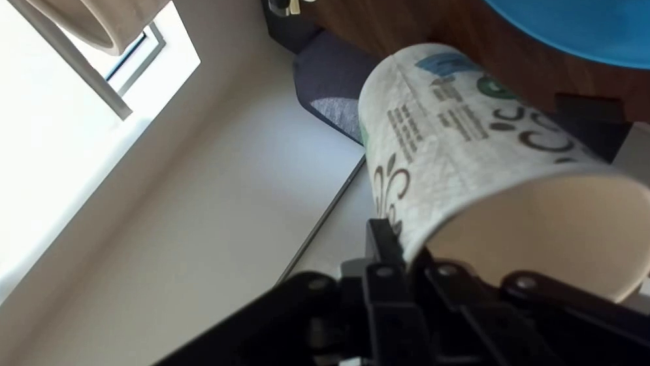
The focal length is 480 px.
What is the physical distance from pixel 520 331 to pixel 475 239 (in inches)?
4.29

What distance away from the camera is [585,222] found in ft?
0.577

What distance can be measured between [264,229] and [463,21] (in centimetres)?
116.5

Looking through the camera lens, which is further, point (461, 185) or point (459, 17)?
point (459, 17)

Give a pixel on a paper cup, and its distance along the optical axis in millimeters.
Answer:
(473, 131), 148 millimeters

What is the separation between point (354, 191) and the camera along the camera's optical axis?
1.527 metres

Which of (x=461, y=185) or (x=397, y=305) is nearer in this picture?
(x=397, y=305)

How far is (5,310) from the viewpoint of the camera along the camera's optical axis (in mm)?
1196

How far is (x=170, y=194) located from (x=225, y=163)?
0.199m

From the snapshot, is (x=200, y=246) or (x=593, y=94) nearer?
(x=593, y=94)

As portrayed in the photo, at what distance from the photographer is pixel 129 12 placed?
0.303 metres

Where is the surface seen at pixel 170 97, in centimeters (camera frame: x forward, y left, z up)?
(135.6, 44.3, 24.6)

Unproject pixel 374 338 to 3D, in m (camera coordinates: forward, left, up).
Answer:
(0.093, -0.010, -0.030)

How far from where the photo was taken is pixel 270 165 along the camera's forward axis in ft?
5.074

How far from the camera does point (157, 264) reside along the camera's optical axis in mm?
1443

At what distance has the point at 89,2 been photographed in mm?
272

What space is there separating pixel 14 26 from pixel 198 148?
2.260 feet

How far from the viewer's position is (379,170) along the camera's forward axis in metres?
0.176
